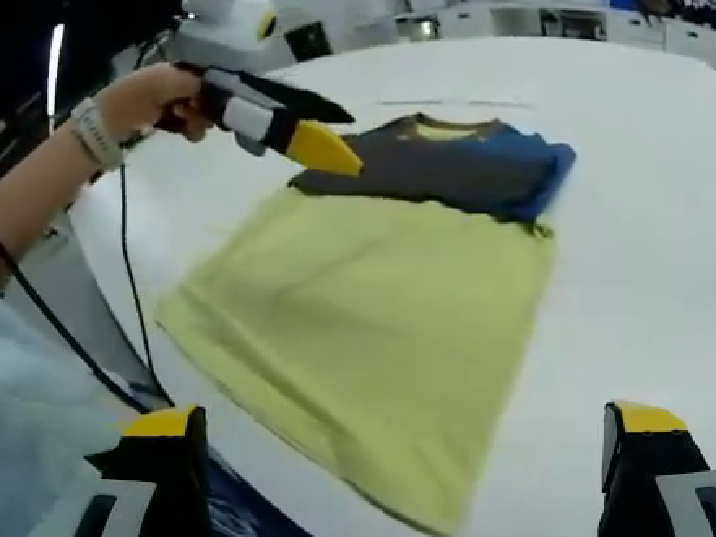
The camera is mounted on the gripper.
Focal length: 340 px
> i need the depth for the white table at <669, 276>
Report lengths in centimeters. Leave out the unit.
18.5
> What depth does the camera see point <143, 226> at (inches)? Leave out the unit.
23.4
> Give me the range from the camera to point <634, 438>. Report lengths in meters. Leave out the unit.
0.062
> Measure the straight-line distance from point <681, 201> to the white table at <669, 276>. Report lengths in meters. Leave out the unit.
0.112
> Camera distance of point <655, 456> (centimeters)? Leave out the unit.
5.2
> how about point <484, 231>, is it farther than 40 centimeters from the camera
No
